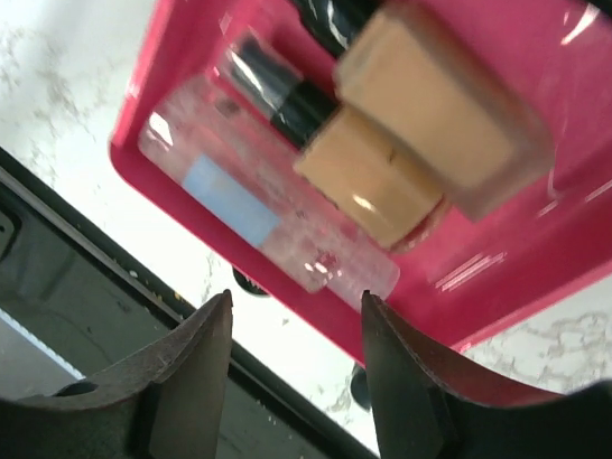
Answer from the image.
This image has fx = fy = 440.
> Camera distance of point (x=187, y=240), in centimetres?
Its depth is about 34.8 centimetres.
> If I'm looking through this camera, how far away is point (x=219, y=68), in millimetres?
183 millimetres, roughly.
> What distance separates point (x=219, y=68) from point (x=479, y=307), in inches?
roughly 5.8 inches
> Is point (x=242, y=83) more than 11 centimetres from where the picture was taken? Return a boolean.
true
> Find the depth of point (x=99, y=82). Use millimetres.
Maybe 320 millimetres.
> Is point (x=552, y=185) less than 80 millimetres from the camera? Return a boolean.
false
